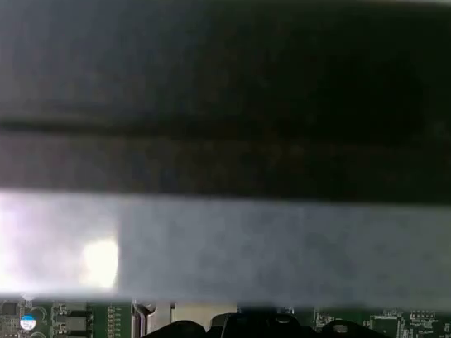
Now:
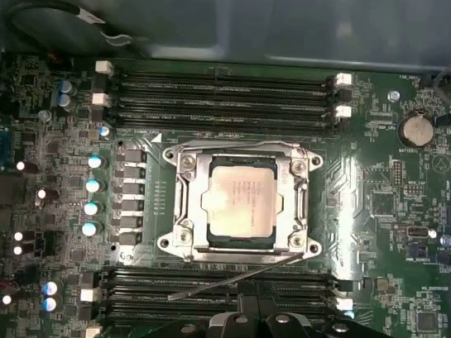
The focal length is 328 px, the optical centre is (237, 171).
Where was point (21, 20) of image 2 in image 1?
out of view
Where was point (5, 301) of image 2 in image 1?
out of view
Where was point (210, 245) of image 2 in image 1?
out of view
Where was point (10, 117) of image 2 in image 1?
out of view
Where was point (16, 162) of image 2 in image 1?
out of view
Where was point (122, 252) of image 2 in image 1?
out of view
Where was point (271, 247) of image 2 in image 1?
out of view
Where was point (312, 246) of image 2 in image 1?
out of view
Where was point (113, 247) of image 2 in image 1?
out of view
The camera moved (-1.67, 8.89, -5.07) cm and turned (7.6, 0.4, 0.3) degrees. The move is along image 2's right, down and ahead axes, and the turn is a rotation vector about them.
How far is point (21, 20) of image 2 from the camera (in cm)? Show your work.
Match in image 1: out of view, so can't triangulate
Estimated depth ≈ 17.3 cm
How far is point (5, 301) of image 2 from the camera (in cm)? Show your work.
Match in image 1: out of view, so can't triangulate
Estimated depth ≈ 19.0 cm
